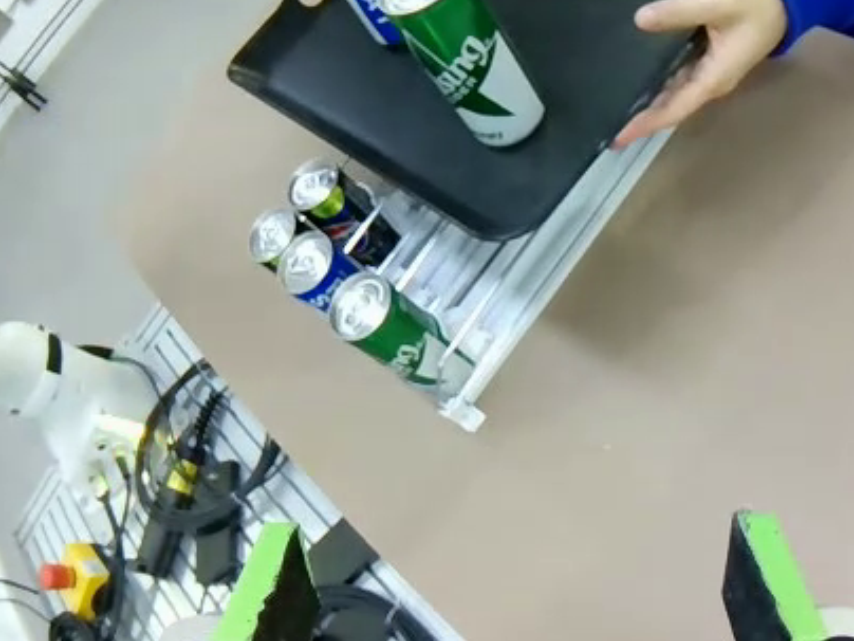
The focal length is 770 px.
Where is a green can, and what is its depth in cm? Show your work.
Position in the image: (373, 316)
Opposite edges: (380, 361), (421, 309)
Apparent size = sqrt((421 - 380)**2 + (361 - 309)**2) = 66 px
Actual size ~ 4.6 cm
Depth = focal length * actual size / apparent size = 770 * 4.6 / 66 = 53.7 cm
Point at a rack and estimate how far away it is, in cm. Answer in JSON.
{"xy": [485, 288], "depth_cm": 65.1}
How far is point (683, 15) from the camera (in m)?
0.449
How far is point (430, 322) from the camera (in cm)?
56.1
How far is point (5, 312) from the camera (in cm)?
270.0
